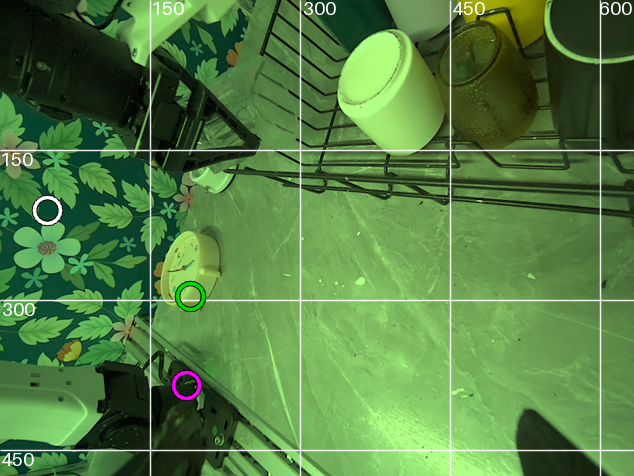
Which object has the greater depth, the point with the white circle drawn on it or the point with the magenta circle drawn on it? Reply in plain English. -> My answer is the point with the white circle drawn on it.
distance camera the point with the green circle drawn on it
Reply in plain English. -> It's roughly 56.4 centimetres from the lens.
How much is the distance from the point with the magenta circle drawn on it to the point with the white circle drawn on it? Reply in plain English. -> I'd say 40.2 centimetres.
